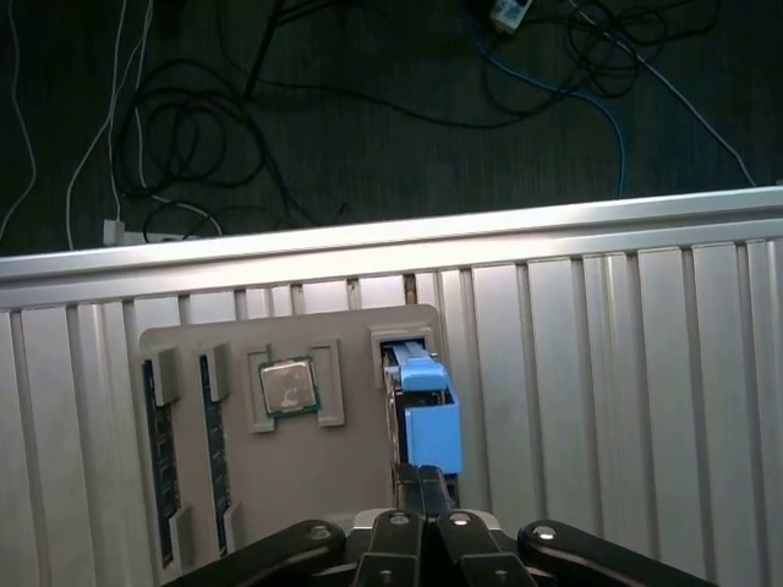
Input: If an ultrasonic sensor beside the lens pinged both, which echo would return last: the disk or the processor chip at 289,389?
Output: the processor chip
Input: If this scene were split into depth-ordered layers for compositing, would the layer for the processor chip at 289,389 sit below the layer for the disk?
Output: yes
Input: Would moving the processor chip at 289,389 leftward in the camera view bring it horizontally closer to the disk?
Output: no
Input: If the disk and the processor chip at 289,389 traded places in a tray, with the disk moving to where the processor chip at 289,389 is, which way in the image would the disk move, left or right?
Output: left
